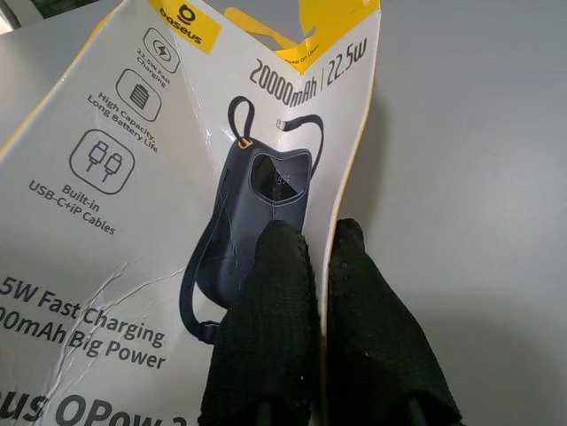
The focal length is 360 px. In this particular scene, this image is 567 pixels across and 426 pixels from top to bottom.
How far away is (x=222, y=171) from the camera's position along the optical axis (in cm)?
11.9

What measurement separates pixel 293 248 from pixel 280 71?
81mm

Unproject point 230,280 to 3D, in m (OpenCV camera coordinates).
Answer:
(-0.015, 0.020, 0.104)

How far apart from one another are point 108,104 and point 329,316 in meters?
0.086

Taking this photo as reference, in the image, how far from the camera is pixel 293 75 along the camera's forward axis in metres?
0.137

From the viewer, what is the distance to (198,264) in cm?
10.2

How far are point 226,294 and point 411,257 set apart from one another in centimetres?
5.5

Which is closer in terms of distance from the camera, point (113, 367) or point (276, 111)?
point (113, 367)

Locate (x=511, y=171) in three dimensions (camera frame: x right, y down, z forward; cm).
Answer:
(7.0, -1.2, 11.0)

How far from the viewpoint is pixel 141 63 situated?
0.379 ft

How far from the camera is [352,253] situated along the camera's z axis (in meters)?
0.076

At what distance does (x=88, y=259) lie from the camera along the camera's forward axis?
0.297ft

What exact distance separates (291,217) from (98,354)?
0.060 metres

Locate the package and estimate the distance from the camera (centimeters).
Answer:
(133, 222), 9.7 centimeters

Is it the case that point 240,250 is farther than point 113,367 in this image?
Yes

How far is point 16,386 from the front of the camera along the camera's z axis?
0.251ft

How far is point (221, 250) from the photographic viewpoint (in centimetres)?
10.6
